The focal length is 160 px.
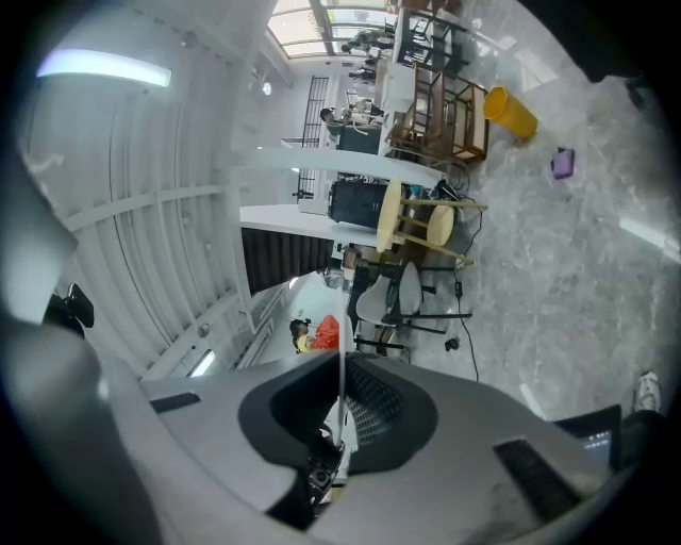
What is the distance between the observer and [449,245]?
4.066ft

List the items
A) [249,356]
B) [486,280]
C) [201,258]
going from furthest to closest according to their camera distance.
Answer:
[249,356] → [201,258] → [486,280]

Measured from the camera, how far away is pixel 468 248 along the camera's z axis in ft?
3.293

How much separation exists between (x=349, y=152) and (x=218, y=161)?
156.6 centimetres

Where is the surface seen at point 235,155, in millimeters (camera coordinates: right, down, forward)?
(-1212, -1303, 1410)

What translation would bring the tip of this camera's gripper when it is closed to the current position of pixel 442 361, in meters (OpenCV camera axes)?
(0.816, 0.686, 0.968)

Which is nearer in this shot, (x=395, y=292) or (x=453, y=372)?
(x=453, y=372)

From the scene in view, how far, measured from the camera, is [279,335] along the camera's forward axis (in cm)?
296.6

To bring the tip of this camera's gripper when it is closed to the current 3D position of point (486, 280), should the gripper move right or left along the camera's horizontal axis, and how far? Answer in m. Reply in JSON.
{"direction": "right", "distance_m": 0.915}

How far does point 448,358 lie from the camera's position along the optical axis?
1.012 m

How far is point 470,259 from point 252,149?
228.4 centimetres

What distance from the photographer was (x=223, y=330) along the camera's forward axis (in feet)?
7.110

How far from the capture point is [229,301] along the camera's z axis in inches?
84.11

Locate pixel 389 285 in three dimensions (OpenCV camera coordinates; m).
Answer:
(0.421, 0.139, 1.372)

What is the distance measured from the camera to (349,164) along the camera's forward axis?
137.4 cm

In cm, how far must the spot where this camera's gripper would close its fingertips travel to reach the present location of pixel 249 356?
335.5

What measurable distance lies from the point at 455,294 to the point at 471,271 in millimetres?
209

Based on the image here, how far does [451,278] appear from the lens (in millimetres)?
1174

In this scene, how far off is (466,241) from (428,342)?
95.8cm

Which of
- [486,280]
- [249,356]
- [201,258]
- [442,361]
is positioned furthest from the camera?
[249,356]

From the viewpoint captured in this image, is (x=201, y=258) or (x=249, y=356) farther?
(x=249, y=356)

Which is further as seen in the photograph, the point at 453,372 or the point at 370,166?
the point at 370,166

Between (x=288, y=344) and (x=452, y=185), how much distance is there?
11.255 ft

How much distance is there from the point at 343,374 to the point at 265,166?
1.977 metres

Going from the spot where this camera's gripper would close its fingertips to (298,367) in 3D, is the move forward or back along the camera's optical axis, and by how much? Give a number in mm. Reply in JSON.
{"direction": "back", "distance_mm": 35}

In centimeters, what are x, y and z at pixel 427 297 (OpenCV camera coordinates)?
(87.0, 28.1, 151.8)

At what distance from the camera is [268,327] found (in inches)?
120.17
